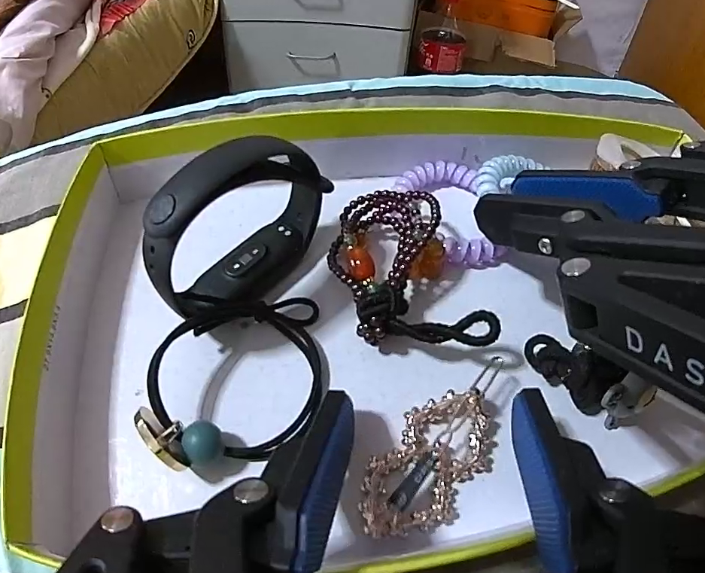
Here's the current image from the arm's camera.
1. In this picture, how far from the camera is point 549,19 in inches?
34.8
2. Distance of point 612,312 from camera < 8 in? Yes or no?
Yes.
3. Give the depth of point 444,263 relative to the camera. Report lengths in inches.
6.3
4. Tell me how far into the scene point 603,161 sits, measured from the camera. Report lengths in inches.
6.3
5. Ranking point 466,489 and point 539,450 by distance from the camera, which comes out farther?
point 466,489
